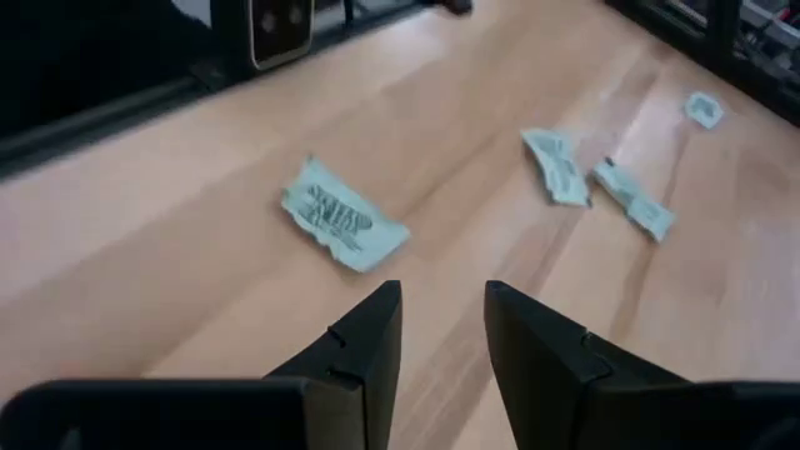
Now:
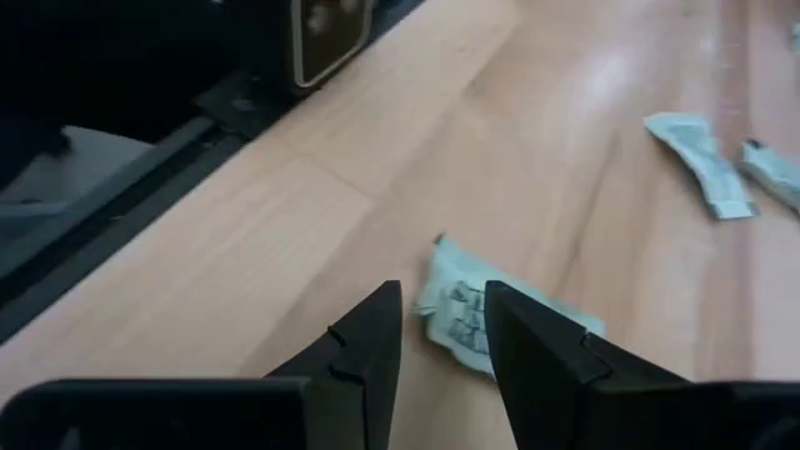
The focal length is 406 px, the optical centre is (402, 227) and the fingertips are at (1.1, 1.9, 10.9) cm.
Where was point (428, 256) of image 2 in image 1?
[301, 165]
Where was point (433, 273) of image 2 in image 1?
[301, 175]
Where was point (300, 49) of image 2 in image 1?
[252, 39]
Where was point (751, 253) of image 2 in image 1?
[573, 227]
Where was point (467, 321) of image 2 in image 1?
[313, 207]
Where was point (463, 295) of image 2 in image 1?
[314, 192]
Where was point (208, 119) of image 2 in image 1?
[193, 78]
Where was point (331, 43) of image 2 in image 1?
[278, 41]
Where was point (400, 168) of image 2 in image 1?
[314, 127]
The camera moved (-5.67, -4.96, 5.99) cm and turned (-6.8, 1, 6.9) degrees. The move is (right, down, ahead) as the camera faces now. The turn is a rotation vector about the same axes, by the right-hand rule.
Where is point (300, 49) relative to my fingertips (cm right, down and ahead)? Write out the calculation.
In image 1: (252, 39)
Lens distortion: small
With the camera's turn undone = (252, 39) rotated by (6.8, -1, -6.9) degrees = (208, -3)
Parallax in x = 208 − 300 = -92 px
Pixels from centre = 208 − 402 = -194 px
Depth = (focal length × move right − pixels from centre × move ahead) / parallax = (406 × (-5.67) − (-194) × 5.99) / (-92) = (-2302.02 − (-1162.06)) / (-92) = -1139.96 / (-92) = 12.4 cm
Right of the camera = (x − centre x) × depth / focal length = (300 − 402) × 12.4 / 406 = -3.1 cm
Down from the camera = (y − centre y) × depth / focal length = (49 − 227) × 12.4 / 406 = -5.4 cm
From the fingertips = (right, down, depth) − fingertips = (-3.1, -5.4, 12.4) − (1.1, 1.9, 10.9) = (-4.2, -7.3, 1.5) cm
Between the fingers? no
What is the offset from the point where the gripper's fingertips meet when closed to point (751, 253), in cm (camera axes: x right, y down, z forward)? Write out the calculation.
In image 1: (573, 227)
Lens distortion: small
With the camera's turn undone = (573, 227) rotated by (6.8, -1, -6.9) degrees = (562, 159)
Parallax in x = 562 − 751 = -189 px
Pixels from centre = 562 − 402 = 160 px
Depth = (focal length × move right − pixels from centre × move ahead) / parallax = (406 × (-5.67) − 160 × 5.99) / (-189) = (-2302.02 − 958.4) / (-189) = -3260.42 / (-189) = 17.3 cm
Right of the camera ≈ 15.1 cm
Down from the camera ≈ 1.1 cm
From the fingertips = (right, down, depth) − fingertips = (15.1, 1.1, 17.3) − (1.1, 1.9, 10.9) = (14.0, -0.8, 6.4) cm
Between the fingers? no
